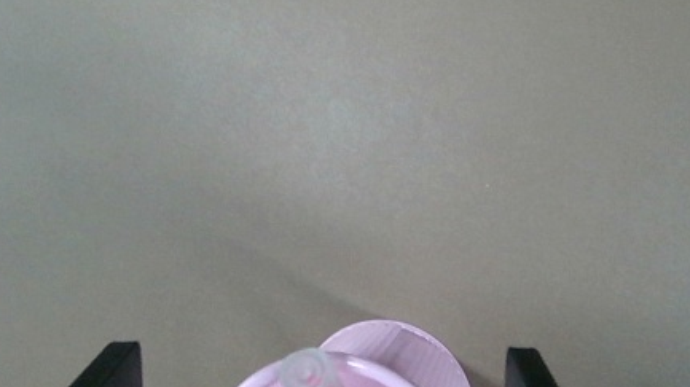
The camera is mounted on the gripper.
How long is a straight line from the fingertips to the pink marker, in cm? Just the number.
1.8
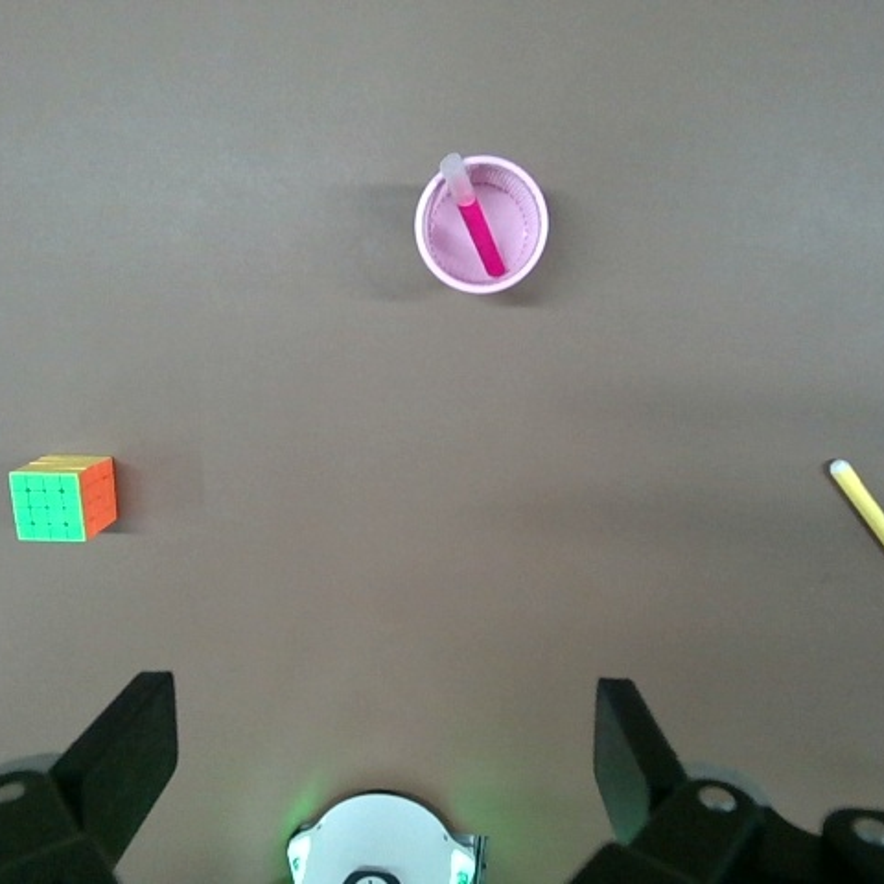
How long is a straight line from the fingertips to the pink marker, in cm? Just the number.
39.1
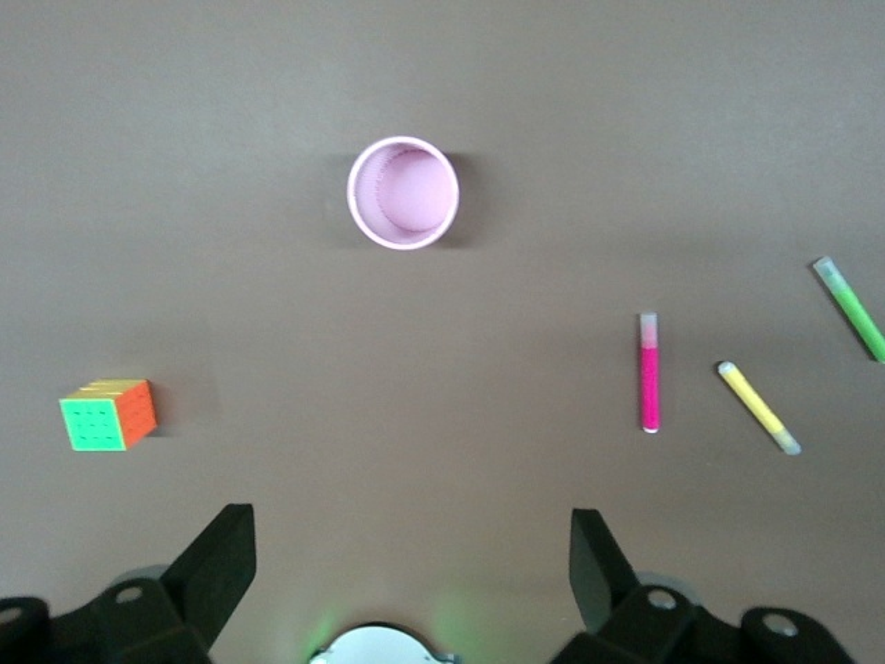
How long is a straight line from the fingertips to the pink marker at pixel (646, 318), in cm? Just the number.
44.4
